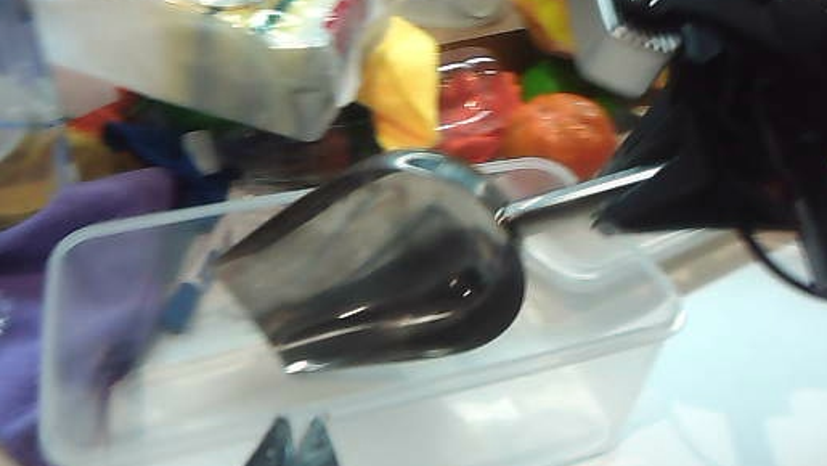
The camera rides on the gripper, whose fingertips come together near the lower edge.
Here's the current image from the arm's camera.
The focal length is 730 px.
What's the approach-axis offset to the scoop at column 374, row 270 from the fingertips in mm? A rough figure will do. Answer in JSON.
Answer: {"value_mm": 232}
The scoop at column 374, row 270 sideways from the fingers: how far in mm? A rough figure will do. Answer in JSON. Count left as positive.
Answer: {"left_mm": -9}
